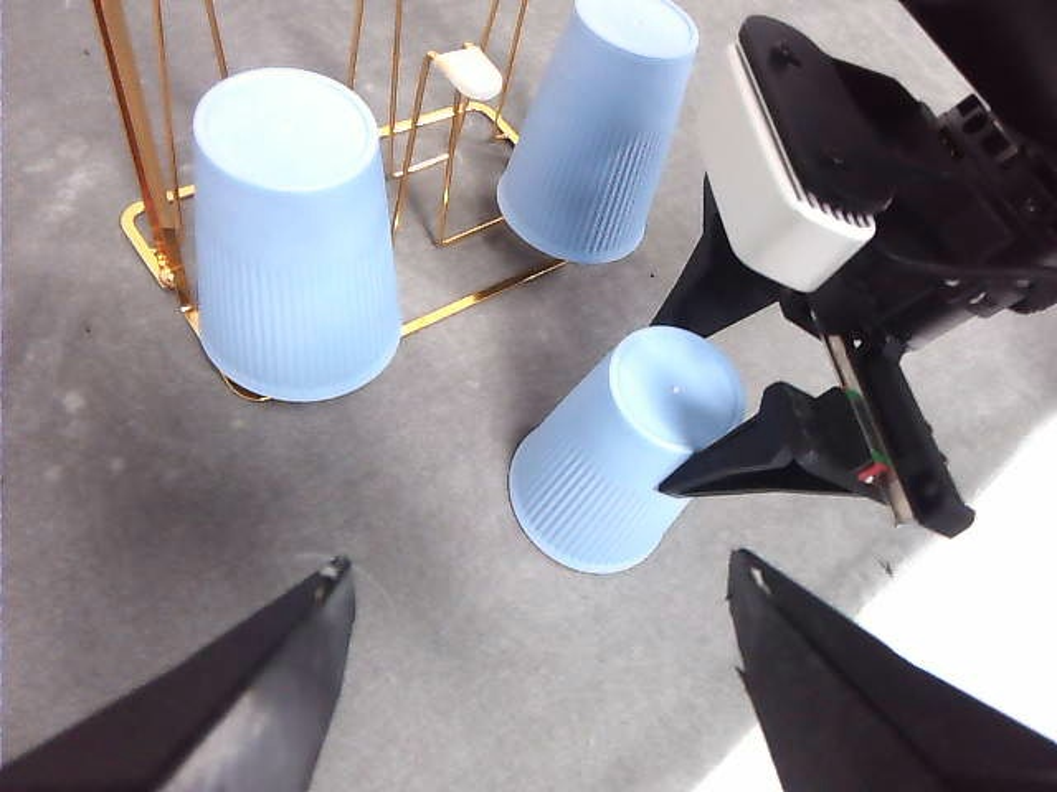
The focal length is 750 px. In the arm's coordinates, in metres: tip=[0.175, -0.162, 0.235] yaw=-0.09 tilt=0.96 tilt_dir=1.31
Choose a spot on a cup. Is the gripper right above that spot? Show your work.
Cup: pixel (663, 396)
Going straight down, the gripper lands at: (419, 766)
Gap right in the image ≈ 0.066 m
Gap up in the image ≈ 0.105 m
Image right, in the arm's axes = (cos(yaw), sin(yaw)) = (cos(-0.09), sin(-0.09)) = (0.996, -0.090)
Image up, in the arm's axes = (-sin(yaw), cos(yaw)) = (0.090, 0.996)
Move = gap right * image right + gap up * image up = 0.066 * (0.996, -0.090) + 0.105 * (0.090, 0.996) = (0.075, 0.099) m
New position = tip + move = (0.175, -0.162) + (0.075, 0.099) = (0.250, -0.063) m
Length of the move = sqrt(0.075^2 + 0.099^2) = 0.124 m
Lined up (within 0.02 m)? 0.124 >= 0.02, so no
